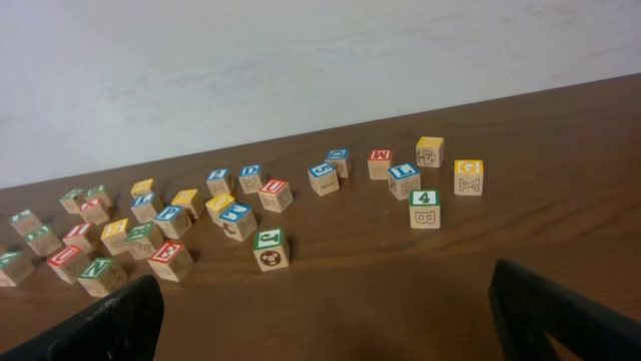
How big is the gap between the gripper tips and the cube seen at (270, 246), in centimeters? roughly 24 centimeters
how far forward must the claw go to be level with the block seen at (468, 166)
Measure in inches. roughly 11 inches
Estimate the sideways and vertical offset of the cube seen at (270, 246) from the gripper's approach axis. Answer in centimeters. left 5 centimeters and down 13 centimeters
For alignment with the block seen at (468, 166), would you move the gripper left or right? right
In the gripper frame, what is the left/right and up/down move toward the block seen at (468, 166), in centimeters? right 17 centimeters and down 7 centimeters
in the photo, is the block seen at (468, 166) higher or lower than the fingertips higher
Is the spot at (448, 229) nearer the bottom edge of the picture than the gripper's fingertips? no
